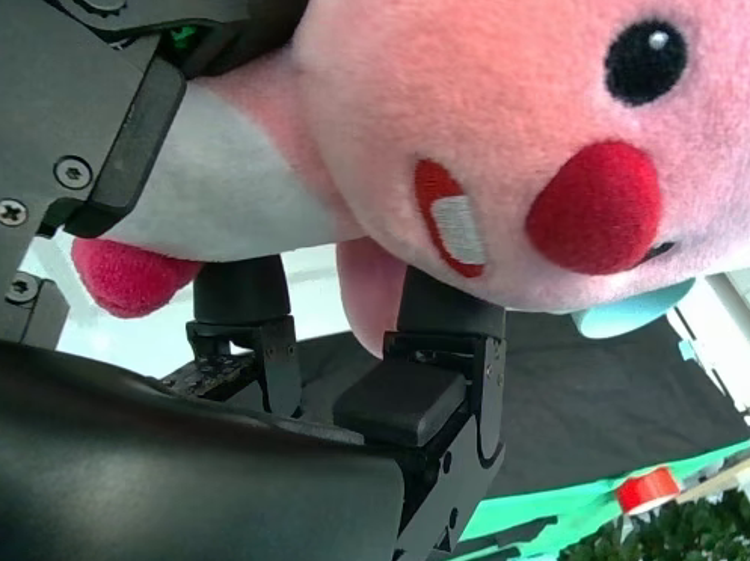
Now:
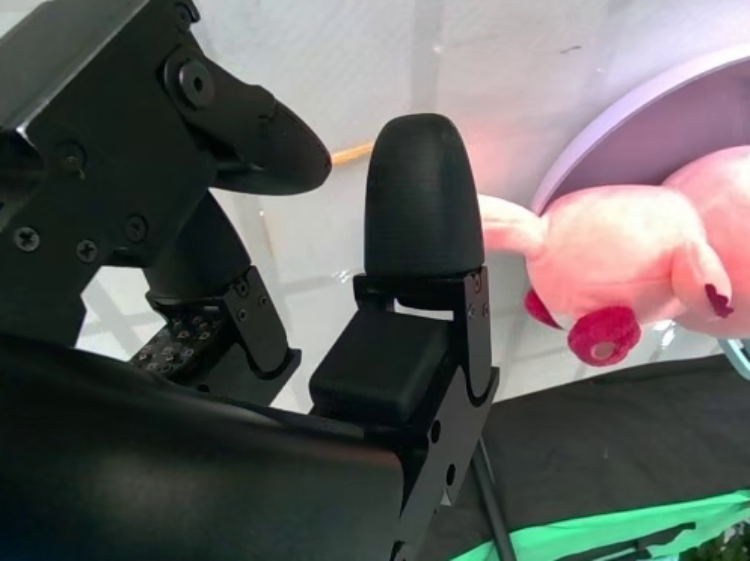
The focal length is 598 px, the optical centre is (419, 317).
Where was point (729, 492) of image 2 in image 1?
[589, 481]
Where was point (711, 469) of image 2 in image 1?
[570, 456]
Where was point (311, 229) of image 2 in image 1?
out of view
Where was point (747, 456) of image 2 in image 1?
[611, 442]
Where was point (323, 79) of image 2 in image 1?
out of view
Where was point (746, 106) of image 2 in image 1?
out of view
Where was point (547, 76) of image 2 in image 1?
out of view
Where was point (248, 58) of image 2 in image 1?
out of view
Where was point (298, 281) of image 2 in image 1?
out of view
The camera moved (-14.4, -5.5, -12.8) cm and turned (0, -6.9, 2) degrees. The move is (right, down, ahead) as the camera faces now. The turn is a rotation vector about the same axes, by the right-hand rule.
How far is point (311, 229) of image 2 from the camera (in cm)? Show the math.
Same point in image 1: out of view, so can't triangulate
Depth ≈ 31.2 cm
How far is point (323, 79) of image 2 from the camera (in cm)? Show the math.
Same point in image 1: out of view, so can't triangulate
Depth ≈ 23.9 cm
